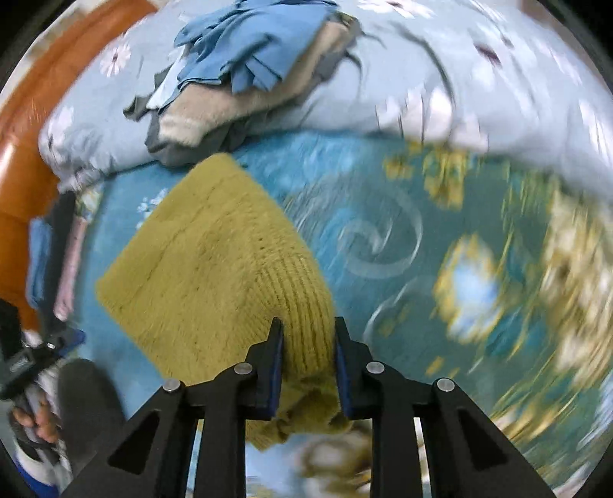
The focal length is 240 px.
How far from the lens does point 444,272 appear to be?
0.178m

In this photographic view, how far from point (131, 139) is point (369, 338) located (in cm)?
53.4

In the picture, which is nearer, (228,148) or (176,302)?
(176,302)

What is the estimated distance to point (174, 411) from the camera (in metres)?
0.052

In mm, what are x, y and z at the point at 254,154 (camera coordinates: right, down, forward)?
(-65, -136, 269)

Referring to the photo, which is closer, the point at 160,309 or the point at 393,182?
the point at 160,309

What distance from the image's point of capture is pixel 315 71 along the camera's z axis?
8.26 inches

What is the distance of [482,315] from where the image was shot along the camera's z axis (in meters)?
0.158

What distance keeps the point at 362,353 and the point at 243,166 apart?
0.260 meters

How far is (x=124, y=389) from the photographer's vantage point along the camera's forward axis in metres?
0.269

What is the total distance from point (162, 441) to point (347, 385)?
0.062 meters

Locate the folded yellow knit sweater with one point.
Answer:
[215,275]

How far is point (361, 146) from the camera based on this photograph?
8.97 inches

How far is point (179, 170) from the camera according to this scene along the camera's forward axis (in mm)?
314

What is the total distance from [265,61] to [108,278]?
0.284m

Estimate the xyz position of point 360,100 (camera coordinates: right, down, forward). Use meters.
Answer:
(0.059, -0.173, 0.205)

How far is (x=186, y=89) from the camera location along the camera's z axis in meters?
0.199

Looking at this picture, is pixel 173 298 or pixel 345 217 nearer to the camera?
pixel 173 298

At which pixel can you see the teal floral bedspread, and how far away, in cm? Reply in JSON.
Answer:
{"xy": [382, 237], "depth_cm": 20.1}
